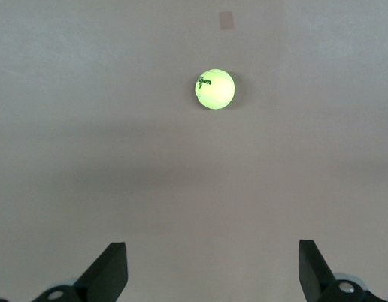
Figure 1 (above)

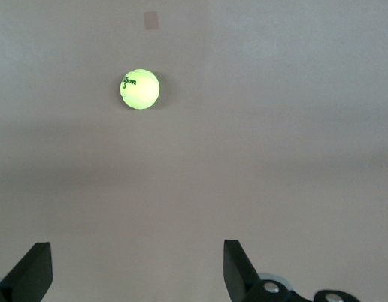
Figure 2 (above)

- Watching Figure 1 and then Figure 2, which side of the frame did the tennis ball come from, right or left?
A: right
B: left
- A
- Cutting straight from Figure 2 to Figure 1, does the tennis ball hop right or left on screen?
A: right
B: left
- A
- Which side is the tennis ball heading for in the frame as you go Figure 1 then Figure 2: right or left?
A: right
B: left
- B
